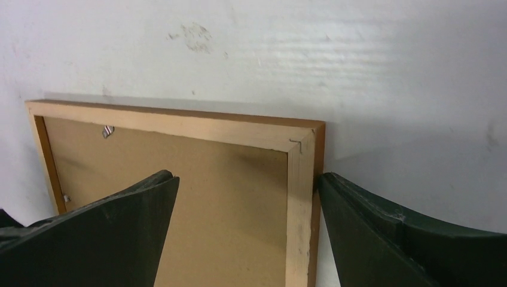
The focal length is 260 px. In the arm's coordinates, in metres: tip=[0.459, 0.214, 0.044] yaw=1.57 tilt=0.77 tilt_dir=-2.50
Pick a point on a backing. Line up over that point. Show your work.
Backing: at (226, 197)
Spot straight below the gripper: (261, 165)
Gap right in the image ≈ -0.030 m
Gap up in the image ≈ -0.032 m
Image right, in the arm's axes = (cos(yaw), sin(yaw)) = (cos(1.57), sin(1.57)) = (0.001, 1.000)
Image up, in the arm's axes = (-sin(yaw), cos(yaw)) = (-1.000, 0.001)
Move = gap right × image right + gap up × image up = -0.030 × (0.001, 1.000) + (-0.032) × (-1.000, 0.001) = (0.032, -0.030) m
Target = tip + move = (0.459, 0.214) + (0.032, -0.030) = (0.491, 0.184) m
Distance to move = √(0.032² + (-0.030)²) = 0.044 m
Lined up already (within 0.02 m)? 0.044 ≥ 0.02, so no
